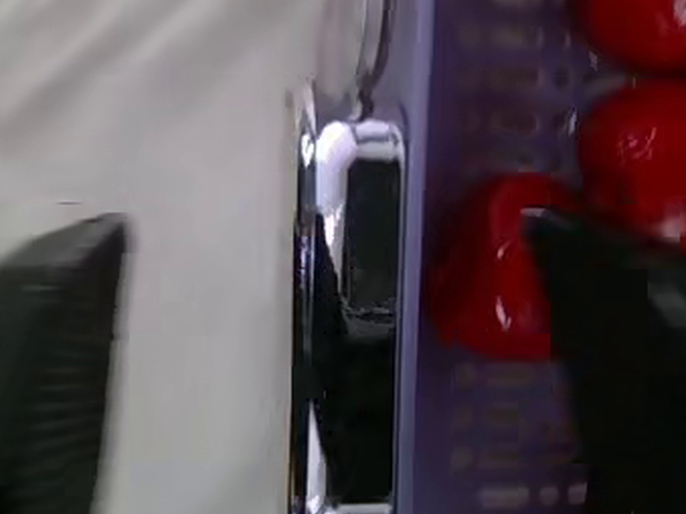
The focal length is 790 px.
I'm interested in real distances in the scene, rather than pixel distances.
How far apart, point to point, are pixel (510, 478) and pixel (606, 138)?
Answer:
They're about 6.2 cm apart.
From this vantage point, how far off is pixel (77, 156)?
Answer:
I'd estimate 14.6 cm.
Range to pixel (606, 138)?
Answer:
The camera is 14.0 cm from pixel (606, 138).
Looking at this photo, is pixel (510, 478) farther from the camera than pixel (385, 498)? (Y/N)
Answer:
Y
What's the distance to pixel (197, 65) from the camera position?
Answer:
14.7 cm or so.
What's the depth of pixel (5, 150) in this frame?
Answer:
It's about 14.3 cm away.
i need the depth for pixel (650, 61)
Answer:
Its depth is about 14.0 cm.
